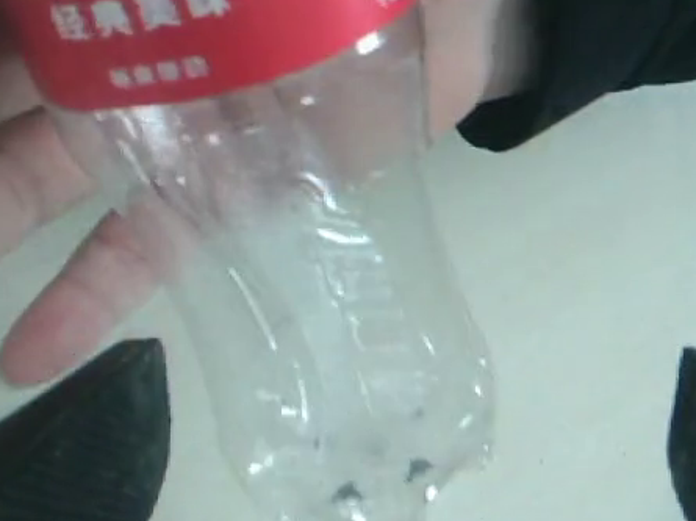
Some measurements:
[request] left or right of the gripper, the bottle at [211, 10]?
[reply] left
